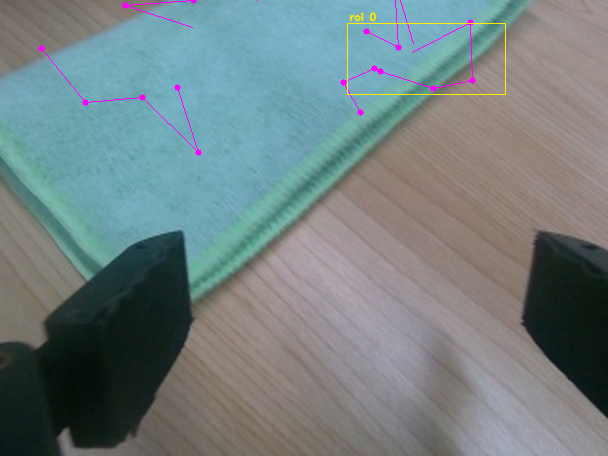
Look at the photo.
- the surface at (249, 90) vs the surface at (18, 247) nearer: The surface at (18, 247).
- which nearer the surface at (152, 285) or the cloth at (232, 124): The surface at (152, 285).
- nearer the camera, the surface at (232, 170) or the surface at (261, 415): The surface at (261, 415).
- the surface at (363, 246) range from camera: 14.6 cm.
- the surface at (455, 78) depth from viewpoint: 18.5 cm.
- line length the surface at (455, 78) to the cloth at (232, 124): 10.3 cm.
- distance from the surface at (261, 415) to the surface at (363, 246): 6.4 cm.
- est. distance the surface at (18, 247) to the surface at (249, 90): 10.5 cm.
